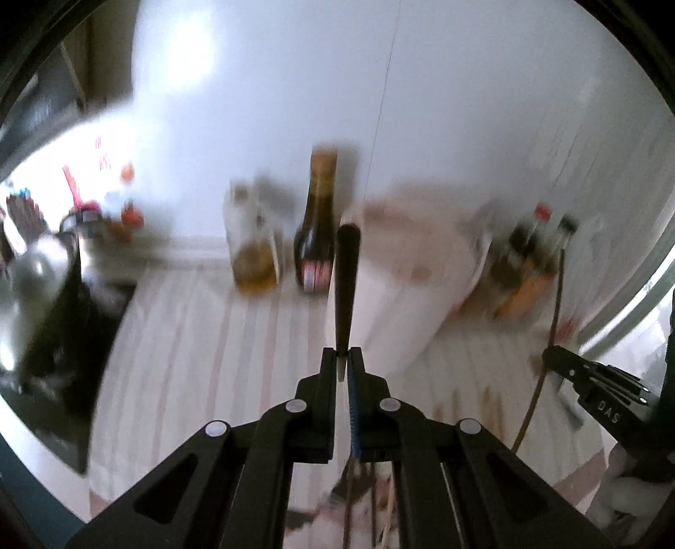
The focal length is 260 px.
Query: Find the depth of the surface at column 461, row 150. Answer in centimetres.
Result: Estimated at 31.2 cm.
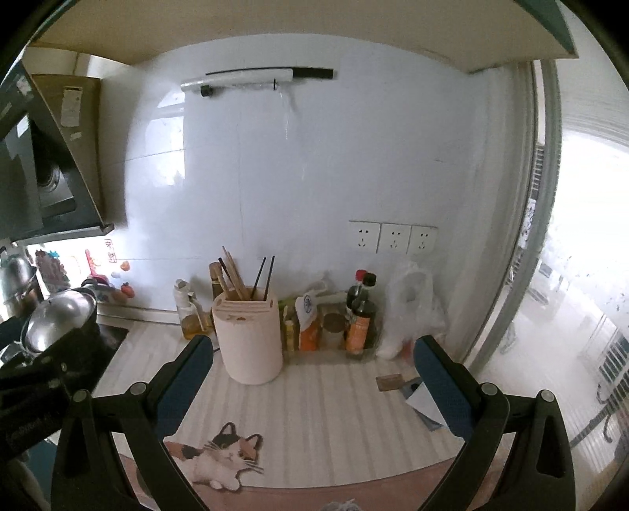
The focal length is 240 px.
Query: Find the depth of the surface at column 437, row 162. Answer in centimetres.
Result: Estimated at 54.5 cm.
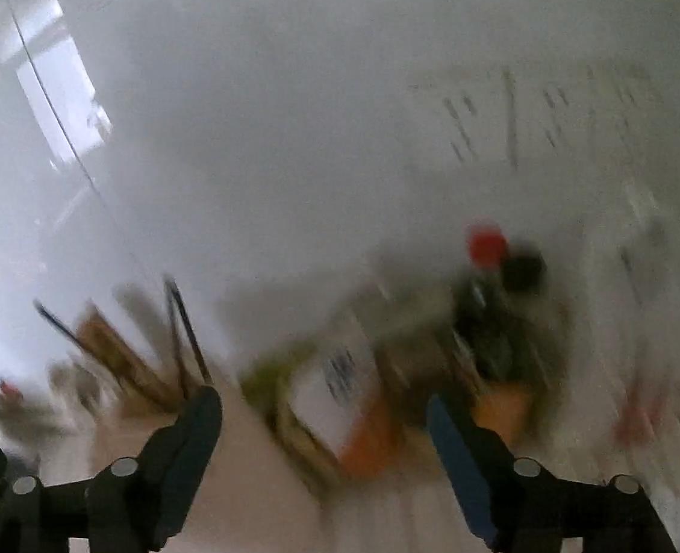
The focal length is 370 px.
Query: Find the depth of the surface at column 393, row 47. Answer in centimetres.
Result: Estimated at 21.0 cm.
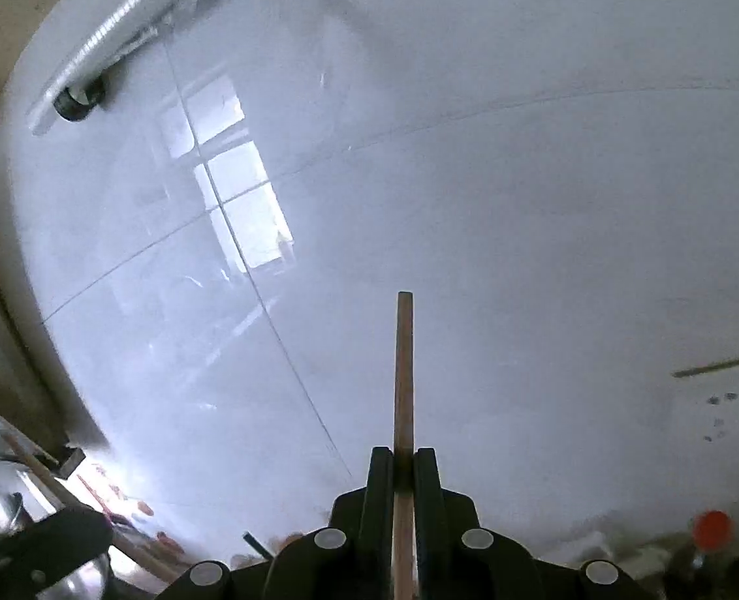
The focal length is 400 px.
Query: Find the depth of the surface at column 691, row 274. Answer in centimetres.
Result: Estimated at 17.5 cm.
